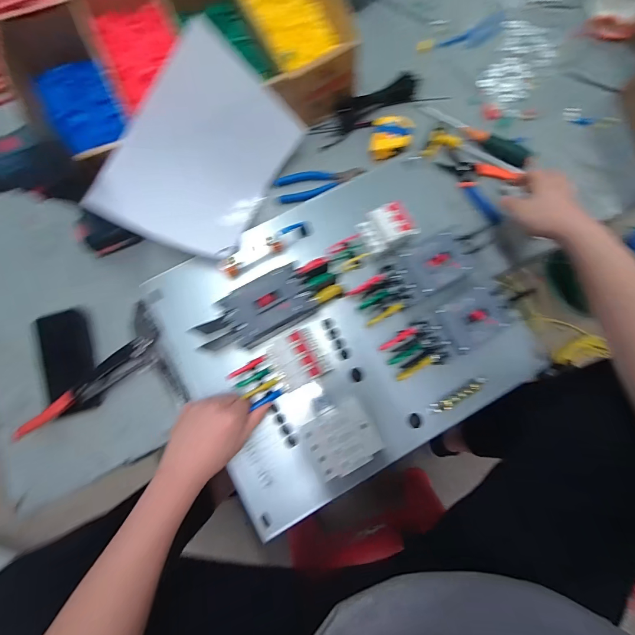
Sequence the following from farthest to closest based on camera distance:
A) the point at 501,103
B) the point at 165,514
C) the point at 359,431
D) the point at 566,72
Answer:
the point at 566,72, the point at 501,103, the point at 359,431, the point at 165,514

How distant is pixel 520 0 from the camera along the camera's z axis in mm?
693

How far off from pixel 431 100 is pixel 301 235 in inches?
14.60

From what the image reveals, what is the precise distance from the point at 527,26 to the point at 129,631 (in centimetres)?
115.2

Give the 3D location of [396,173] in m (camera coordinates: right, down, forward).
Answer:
(0.139, -0.251, 0.584)

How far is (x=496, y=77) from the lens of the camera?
2.174 feet

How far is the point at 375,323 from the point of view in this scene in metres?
0.516

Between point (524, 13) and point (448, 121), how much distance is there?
0.316 m

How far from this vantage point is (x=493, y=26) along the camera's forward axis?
674 millimetres

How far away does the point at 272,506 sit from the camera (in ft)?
1.568

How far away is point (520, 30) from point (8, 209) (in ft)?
3.389

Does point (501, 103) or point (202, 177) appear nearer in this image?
point (202, 177)

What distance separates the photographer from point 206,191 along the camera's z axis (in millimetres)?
548

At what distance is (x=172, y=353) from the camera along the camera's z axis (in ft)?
1.724

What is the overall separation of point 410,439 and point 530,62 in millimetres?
777

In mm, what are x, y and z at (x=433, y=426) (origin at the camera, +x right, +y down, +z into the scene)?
(174, 164, 502)

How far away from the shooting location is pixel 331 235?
2.014 ft

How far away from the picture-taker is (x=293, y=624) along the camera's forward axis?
1.834ft

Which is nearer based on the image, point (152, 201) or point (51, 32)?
point (152, 201)

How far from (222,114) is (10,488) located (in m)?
0.627

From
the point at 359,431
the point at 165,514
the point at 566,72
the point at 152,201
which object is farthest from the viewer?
the point at 566,72

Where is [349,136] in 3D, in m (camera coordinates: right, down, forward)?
(0.059, -0.335, 0.617)
